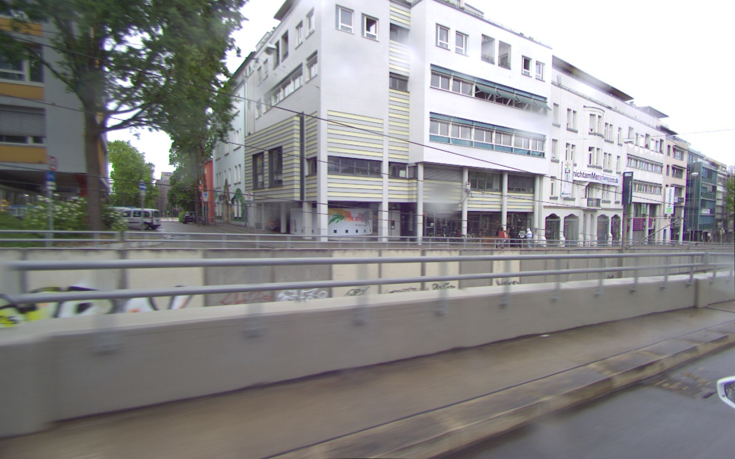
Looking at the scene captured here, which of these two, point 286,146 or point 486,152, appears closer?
point 286,146

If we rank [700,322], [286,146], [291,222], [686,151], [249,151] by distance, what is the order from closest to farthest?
[700,322]
[286,146]
[291,222]
[249,151]
[686,151]

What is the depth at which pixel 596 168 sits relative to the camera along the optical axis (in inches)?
1658

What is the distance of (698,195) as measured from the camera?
77.1 m

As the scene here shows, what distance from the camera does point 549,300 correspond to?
5028 millimetres

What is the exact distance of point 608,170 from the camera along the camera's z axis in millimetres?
46307

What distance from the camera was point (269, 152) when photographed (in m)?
30.5

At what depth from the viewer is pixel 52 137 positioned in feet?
69.5

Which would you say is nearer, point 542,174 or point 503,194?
point 503,194

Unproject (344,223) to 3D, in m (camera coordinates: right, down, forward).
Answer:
(-2.01, -0.67, 28.93)

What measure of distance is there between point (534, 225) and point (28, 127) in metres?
38.5

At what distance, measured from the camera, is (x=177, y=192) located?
67.9 metres

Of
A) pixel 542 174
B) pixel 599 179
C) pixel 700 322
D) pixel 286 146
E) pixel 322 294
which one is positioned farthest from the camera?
pixel 599 179

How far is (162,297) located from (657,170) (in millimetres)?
70000

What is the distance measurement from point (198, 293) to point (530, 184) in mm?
33488

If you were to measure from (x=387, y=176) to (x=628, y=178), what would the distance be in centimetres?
3712

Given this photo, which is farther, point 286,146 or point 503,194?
point 503,194

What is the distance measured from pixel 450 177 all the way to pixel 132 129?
22.1 metres

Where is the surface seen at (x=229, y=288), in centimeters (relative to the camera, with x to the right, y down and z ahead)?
(-411, 159, 1104)

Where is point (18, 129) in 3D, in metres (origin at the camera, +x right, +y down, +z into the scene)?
(-19.51, -5.47, 20.93)

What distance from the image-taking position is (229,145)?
4639 centimetres

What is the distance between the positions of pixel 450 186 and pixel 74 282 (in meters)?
25.9

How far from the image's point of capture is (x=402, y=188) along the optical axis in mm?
28901
